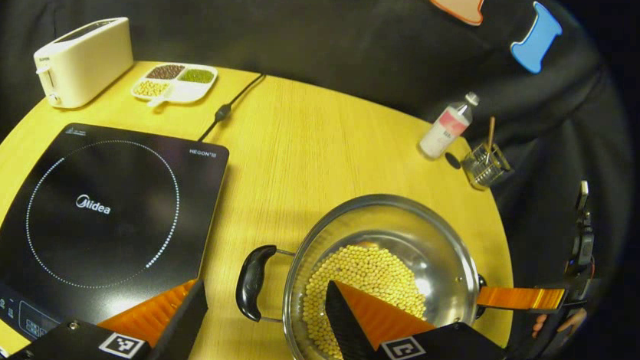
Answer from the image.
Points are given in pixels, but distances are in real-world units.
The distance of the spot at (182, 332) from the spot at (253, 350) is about 15.8 cm.
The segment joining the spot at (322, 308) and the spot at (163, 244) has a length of 18.4 cm.
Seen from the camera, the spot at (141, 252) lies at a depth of 16.5 cm.
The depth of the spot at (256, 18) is 37.3 cm.
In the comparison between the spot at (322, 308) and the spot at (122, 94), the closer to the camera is the spot at (322, 308).
